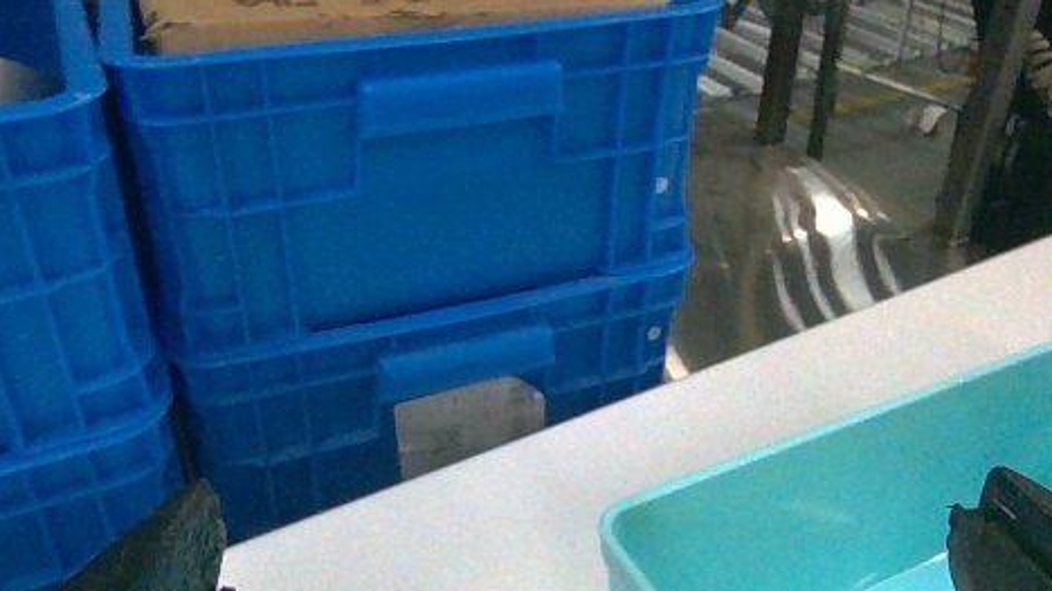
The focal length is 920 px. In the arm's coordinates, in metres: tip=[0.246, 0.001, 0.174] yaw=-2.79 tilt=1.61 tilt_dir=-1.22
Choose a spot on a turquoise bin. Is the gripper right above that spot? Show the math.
Turquoise bin: at (684, 549)
Spot straight below the gripper: below the image
Error right in the image ≈ 0.051 m
Error up in the image ≈ 0.167 m
Image right, in the arm's axes = (cos(yaw), sin(yaw)) = (cos(-2.79), sin(-2.79)) = (-0.939, -0.344)
Image up, in the arm's axes = (-sin(yaw), cos(yaw)) = (0.344, -0.939)
Move = error right × image right + error up × image up = 0.051 × (-0.939, -0.344) + 0.167 × (0.344, -0.939) = (0.010, -0.174) m
Goal = tip + move = (0.246, 0.001) + (0.010, -0.174) = (0.256, -0.173) m
Distance to move = √(0.010² + (-0.174)²) = 0.174 m
Lined up (within 0.02 m)? 0.174 ≥ 0.02, so no
